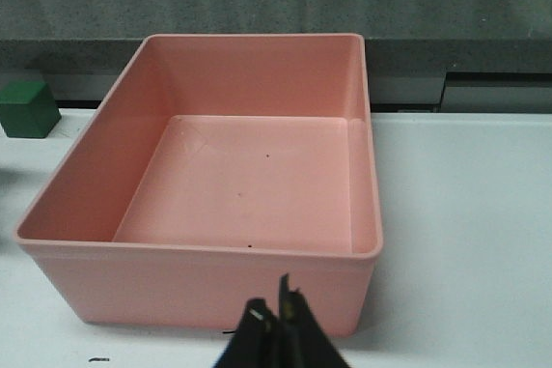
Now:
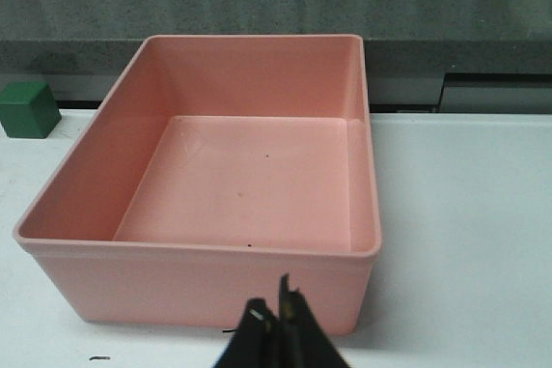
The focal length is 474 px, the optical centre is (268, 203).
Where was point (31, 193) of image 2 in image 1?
[30, 193]
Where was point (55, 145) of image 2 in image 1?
[54, 145]
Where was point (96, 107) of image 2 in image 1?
[96, 107]
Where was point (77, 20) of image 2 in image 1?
[77, 19]
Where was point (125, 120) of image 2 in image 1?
[125, 120]
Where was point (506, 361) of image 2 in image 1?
[508, 363]
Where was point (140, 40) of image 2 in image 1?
[140, 39]
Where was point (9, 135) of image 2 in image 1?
[8, 135]
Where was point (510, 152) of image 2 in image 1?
[511, 151]
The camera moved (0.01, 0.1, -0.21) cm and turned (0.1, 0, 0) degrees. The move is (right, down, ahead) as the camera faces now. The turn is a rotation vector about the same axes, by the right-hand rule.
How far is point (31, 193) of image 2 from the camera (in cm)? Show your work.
In image 1: (30, 193)
Lens distortion: small
Corrected for the turn = (30, 193) rotated by (-0.1, 0, 0) degrees = (30, 194)
Parallax in x = 30 − 31 = -1 px, too small to triangulate
Depth by eye ≈ 50.0 cm
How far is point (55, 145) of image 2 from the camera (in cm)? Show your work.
In image 1: (54, 145)
Lens distortion: small
Corrected for the turn = (54, 145) rotated by (-0.1, 0, 0) degrees = (54, 146)
Parallax in x = 54 − 55 = -1 px, too small to triangulate
Depth by eye ≈ 56.3 cm
